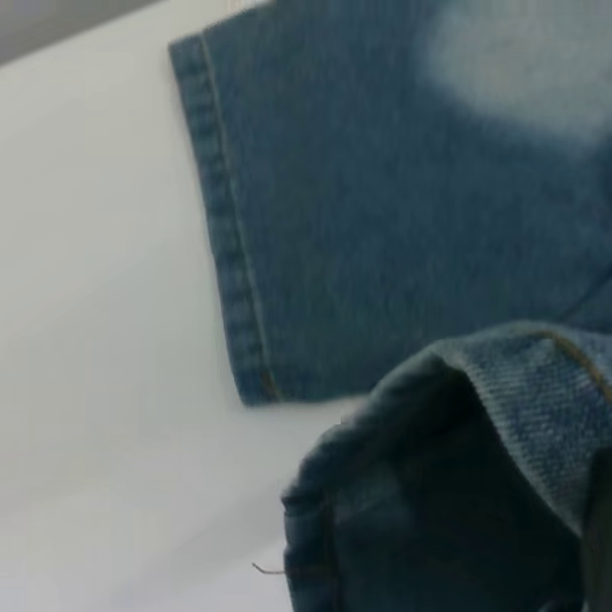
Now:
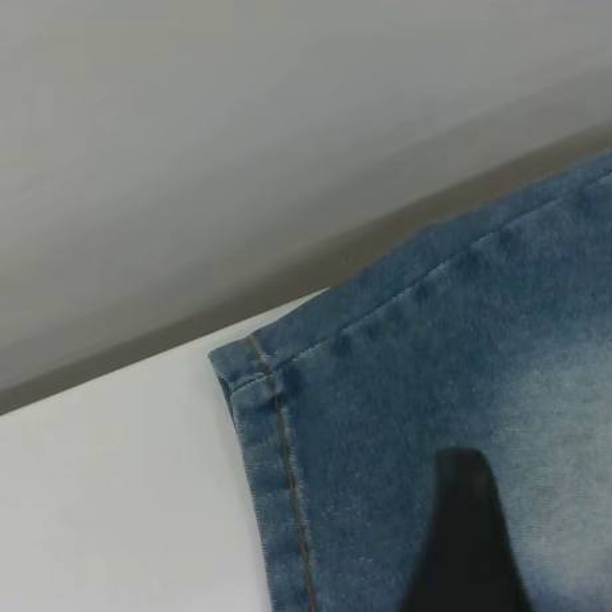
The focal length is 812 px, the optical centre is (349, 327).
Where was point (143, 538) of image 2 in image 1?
[56, 190]
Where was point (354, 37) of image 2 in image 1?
out of view
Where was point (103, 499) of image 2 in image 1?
[23, 166]
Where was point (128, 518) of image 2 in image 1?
[44, 178]
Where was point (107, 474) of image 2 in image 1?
[25, 149]
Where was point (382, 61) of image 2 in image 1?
out of view
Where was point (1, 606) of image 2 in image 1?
out of view
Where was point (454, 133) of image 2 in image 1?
out of view
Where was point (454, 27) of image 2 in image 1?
out of view
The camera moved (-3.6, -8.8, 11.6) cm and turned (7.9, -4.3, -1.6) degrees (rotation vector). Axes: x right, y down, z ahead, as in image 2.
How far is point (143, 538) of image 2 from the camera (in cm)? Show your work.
In image 1: (56, 190)
Lens distortion: small
Corrected for the turn = (56, 190) rotated by (-7.9, 4.3, 1.6) degrees = (129, 298)
Parallax in y = 298 − 538 = -240 px
Pixels from centre = 298 − 327 = -29 px
Depth = (focal length × move down − pixels from centre × move ahead) ÷ parallax = (812 × (-8.8) − (-29) × 11.6) ÷ (-240) = (-7145.6 − (-336.4)) ÷ (-240) = -6809.2 ÷ (-240) = 28.4 cm
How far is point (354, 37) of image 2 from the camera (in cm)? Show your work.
In image 1: out of view, so can't triangulate
Depth by eye ≈ 31.1 cm
